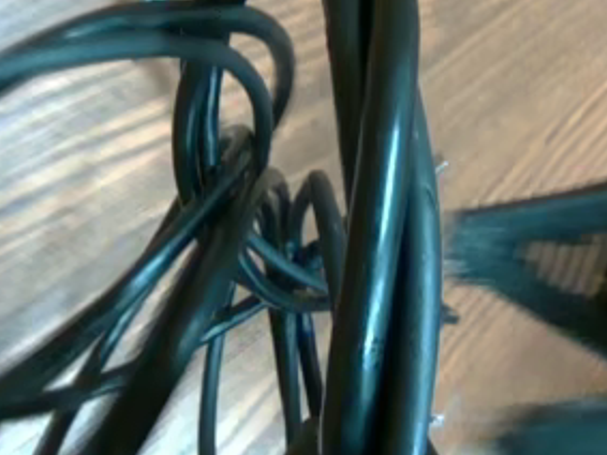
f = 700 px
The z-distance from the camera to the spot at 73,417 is 0.276 m.
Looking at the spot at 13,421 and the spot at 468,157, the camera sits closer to the spot at 13,421.
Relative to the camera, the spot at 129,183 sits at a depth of 0.293 m.
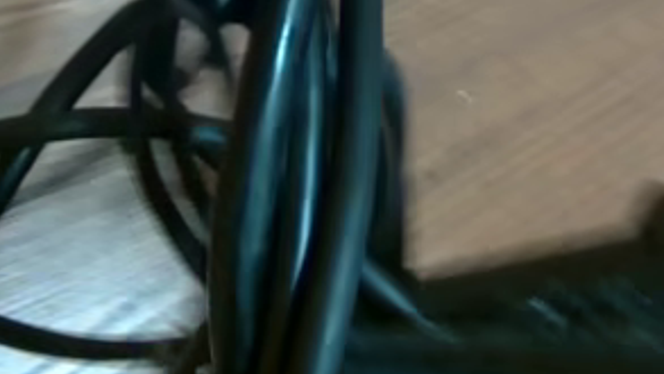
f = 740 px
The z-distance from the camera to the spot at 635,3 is 0.380 m.
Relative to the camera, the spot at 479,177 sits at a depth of 0.354 m.
